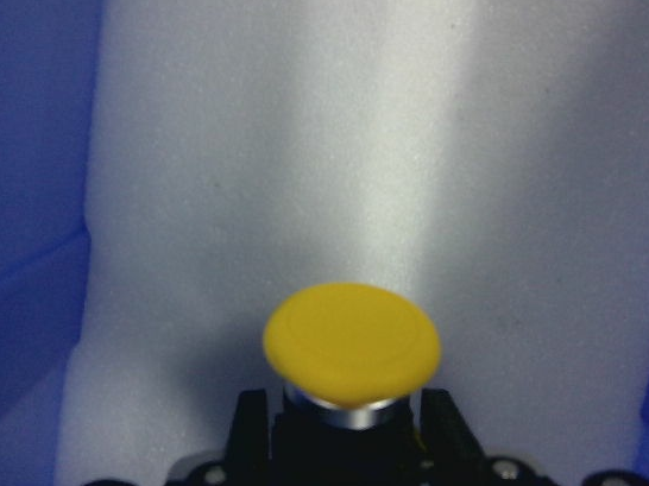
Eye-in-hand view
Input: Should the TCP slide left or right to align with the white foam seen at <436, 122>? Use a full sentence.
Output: The white foam seen at <436, 122> lies to the gripper's right.
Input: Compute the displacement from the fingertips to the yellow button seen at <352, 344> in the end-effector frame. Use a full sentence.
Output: To land the fingertips on the yellow button seen at <352, 344>, translate the gripper 0.0 inches right, 1.2 inches up and 0.9 inches back.
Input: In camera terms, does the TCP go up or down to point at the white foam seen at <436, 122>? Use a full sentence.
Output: From the wrist cam's viewpoint, getting the tool on the white foam seen at <436, 122> means going up.
